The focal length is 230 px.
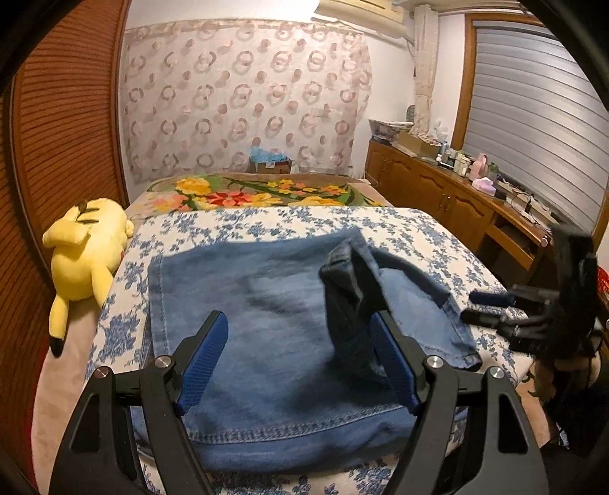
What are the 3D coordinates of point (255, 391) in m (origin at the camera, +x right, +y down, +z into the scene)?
(-0.033, 0.106, 0.159)

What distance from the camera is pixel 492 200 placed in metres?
1.022

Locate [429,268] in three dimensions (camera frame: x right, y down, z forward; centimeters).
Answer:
(22.4, 2.3, 35.9)

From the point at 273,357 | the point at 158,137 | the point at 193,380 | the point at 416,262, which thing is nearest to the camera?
the point at 193,380

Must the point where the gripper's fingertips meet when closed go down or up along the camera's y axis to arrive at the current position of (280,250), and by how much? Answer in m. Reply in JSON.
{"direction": "up", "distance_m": 0.039}

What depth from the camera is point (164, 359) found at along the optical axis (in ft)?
0.232

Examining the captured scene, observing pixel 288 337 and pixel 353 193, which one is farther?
pixel 353 193

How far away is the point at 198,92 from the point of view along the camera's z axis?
4.786ft

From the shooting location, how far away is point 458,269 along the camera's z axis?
367 millimetres

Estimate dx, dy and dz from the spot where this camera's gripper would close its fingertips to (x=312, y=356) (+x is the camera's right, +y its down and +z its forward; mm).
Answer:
(12, 53, 59)

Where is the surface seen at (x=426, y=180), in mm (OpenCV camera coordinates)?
(950, -554, 1502)

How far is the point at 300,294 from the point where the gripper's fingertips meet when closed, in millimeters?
106

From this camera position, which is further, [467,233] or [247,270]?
[467,233]

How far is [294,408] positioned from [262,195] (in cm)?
110.9

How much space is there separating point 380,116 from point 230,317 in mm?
2422

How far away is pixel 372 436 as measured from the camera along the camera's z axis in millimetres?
127

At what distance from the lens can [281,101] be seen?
67.20 inches

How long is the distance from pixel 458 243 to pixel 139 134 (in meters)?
2.255

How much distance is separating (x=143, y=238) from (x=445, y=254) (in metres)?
0.558

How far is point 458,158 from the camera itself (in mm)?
1402

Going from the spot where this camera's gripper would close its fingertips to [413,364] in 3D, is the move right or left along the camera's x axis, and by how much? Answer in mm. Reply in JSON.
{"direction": "right", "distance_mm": 40}

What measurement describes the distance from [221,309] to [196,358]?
0.144m

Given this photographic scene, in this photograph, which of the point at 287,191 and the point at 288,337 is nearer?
the point at 288,337

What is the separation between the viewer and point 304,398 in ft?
0.517

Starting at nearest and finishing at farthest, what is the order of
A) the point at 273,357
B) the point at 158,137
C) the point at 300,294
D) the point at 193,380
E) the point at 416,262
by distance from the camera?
the point at 193,380, the point at 273,357, the point at 300,294, the point at 416,262, the point at 158,137

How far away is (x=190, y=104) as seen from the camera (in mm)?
1496

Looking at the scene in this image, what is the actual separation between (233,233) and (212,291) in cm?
16.9
